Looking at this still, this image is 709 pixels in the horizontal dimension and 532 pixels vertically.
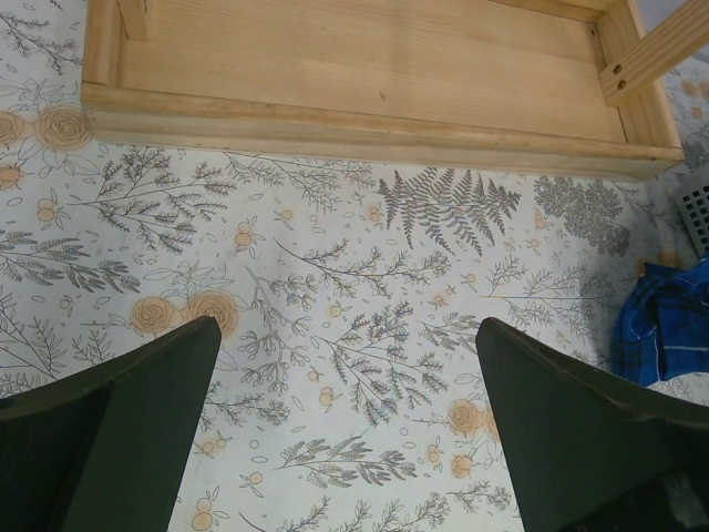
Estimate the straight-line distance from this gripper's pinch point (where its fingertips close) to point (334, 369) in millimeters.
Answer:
198

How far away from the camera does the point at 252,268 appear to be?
339 millimetres

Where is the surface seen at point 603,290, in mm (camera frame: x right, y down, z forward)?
(256, 19, 444)

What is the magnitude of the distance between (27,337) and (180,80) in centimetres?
22.8

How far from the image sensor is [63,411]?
7.1cm

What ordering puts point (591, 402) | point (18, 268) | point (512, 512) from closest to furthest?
point (591, 402) < point (18, 268) < point (512, 512)

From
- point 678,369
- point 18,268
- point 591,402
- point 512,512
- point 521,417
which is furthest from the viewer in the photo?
point 678,369

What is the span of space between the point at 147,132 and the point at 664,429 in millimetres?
356

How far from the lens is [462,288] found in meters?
0.393

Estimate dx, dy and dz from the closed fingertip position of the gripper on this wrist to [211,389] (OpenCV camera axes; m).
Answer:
(-0.101, 0.066, 0.158)

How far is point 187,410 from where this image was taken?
0.122 m

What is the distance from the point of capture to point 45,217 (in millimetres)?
303

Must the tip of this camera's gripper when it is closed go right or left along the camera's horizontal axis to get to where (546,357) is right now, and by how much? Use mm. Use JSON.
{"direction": "right", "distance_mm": 50}

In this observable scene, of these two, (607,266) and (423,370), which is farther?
(607,266)

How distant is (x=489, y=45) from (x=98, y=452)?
1.739 feet

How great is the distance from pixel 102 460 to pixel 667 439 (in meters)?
0.096

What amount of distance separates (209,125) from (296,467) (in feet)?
0.856

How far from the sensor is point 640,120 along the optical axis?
490mm

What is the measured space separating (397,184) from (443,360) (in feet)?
0.540

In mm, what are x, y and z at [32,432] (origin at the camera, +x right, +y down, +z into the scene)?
(-49, 24, 64)

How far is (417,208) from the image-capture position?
15.77 inches

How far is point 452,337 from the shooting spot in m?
0.377

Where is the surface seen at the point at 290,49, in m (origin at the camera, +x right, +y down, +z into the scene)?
(-0.062, -0.208, 0.398)

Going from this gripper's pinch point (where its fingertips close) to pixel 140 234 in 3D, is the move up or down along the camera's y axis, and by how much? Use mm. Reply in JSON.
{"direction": "up", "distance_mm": 47}

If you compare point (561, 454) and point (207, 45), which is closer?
point (561, 454)

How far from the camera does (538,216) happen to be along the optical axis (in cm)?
44.4
